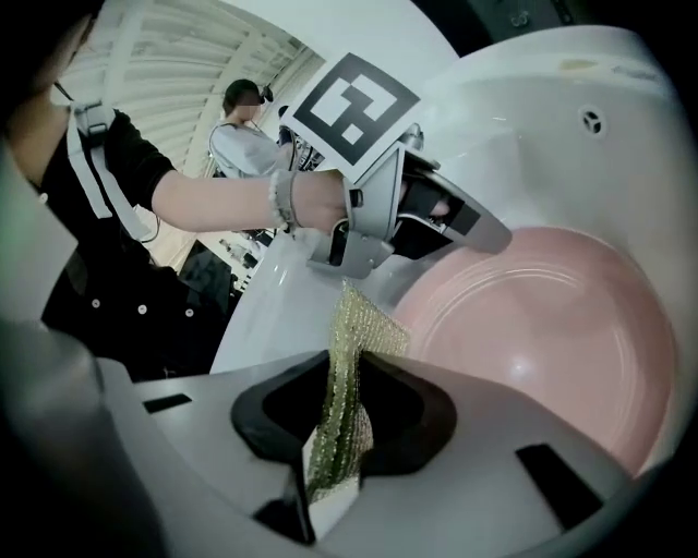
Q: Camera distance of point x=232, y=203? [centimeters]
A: 14
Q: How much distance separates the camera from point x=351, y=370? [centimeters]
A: 9
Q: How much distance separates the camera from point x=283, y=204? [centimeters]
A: 13
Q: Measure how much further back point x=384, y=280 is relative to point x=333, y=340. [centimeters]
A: 11
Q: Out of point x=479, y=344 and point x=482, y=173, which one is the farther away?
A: point x=482, y=173
